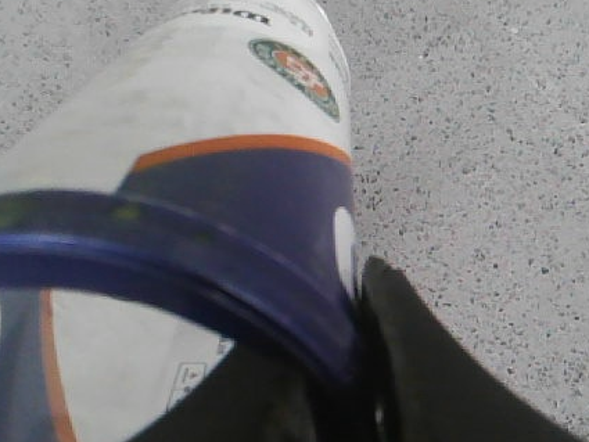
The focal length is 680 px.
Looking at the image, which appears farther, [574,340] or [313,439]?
[574,340]

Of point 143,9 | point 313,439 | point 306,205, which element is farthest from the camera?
point 143,9

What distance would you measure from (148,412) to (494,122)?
0.727 feet

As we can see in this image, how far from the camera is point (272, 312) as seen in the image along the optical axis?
0.291 ft

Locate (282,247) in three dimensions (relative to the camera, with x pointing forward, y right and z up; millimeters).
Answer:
(101, -2, -4)

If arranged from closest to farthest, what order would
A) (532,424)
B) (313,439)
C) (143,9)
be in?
(532,424), (313,439), (143,9)

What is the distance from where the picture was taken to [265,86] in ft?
0.448

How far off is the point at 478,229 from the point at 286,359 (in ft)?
0.759

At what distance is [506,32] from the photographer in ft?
1.039

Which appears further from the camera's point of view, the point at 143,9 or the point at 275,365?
the point at 143,9

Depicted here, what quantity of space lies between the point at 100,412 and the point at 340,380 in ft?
0.235

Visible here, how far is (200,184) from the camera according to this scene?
0.103m

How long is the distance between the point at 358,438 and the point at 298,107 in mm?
68

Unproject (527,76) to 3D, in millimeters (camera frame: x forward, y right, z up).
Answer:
(315, 111, 69)

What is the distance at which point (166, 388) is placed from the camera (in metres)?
0.151

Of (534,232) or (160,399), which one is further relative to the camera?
(534,232)

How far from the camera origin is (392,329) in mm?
95

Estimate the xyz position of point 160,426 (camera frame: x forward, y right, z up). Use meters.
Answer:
(0.074, -0.014, -0.021)

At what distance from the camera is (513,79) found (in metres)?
0.314

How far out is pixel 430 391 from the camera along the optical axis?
0.255 ft

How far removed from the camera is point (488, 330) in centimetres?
30.1
